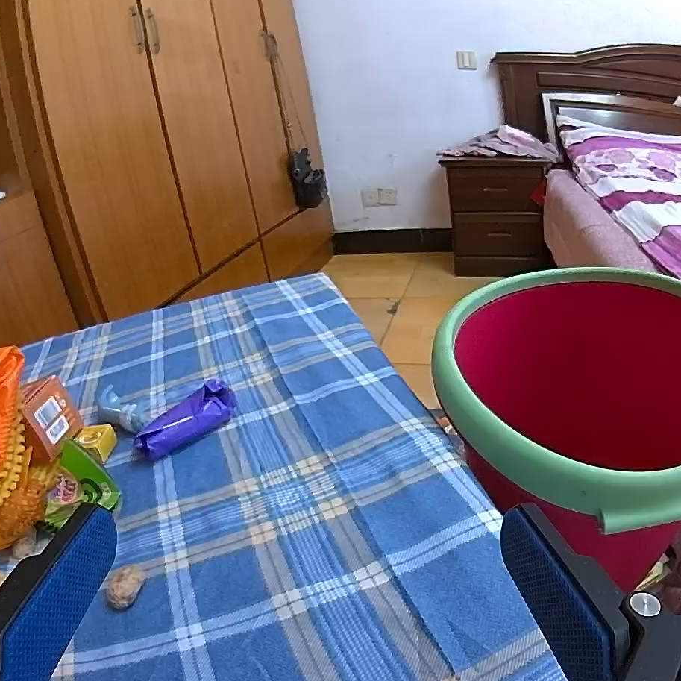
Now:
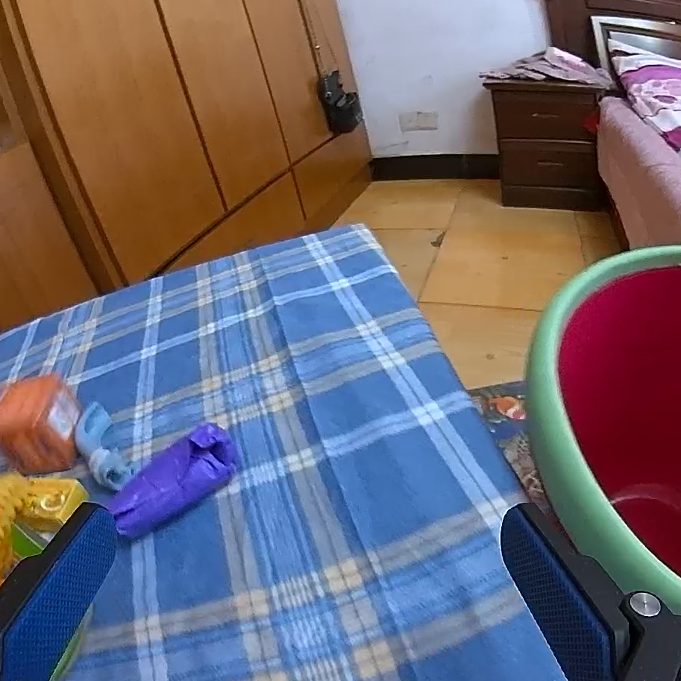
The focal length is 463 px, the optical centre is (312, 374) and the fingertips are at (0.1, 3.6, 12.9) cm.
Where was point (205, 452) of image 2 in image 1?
[214, 396]
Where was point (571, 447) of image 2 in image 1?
[474, 400]
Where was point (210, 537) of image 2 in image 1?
[215, 454]
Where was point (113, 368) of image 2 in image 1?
[127, 367]
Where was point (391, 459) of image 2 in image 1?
[341, 403]
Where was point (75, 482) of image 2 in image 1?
[108, 426]
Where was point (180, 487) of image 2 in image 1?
[195, 419]
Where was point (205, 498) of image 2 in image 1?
[209, 432]
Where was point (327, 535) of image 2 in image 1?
[298, 446]
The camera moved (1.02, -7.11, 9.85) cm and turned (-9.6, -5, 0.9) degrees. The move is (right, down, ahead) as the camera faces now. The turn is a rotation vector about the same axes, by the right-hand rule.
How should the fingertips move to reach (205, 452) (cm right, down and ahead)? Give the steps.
In image 1: (214, 396)
Lens distortion: small
Without the rotation = (214, 396) rotated by (9.6, 5, -0.9) degrees = (255, 320)
Parallax in y = 320 - 452 = -132 px
Pixels from centre = 320 - 374 = -54 px
Depth = (focal length × move down - pixels from centre × move ahead) / parallax = (463 × (-7.11) - (-54) × 9.85) / (-132) = (-3291.93 - (-531.9)) / (-132) = -2760.03 / (-132) = 20.9 cm
Right of the camera ≈ -5.0 cm
Down from the camera ≈ 3.6 cm
Offset = (right, down, depth) - fingertips = (-5.0, 3.6, 20.9) - (0.1, 3.6, 12.9) = (-5.1, 0.0, 8.0) cm
Would closing now pinch that exact spot? no
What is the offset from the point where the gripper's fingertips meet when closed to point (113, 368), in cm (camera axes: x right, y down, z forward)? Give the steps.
In image 1: (127, 367)
Lens distortion: small
Without the rotation = (127, 367) rotated by (9.6, 5, -0.9) degrees = (169, 292)
Parallax in y = 292 - 368 = -76 px
Pixels from centre = 292 - 374 = -82 px
Depth = (focal length × move down - pixels from centre × move ahead) / parallax = (463 × (-7.11) - (-82) × 9.85) / (-76) = (-3291.93 - (-807.7)) / (-76) = -2484.23 / (-76) = 32.7 cm
Right of the camera ≈ -15.0 cm
Down from the camera ≈ -0.4 cm
Offset = (right, down, depth) - fingertips = (-15.0, -0.4, 32.7) - (0.1, 3.6, 12.9) = (-15.1, -4.0, 19.8) cm
Would closing now pinch that exact spot? no
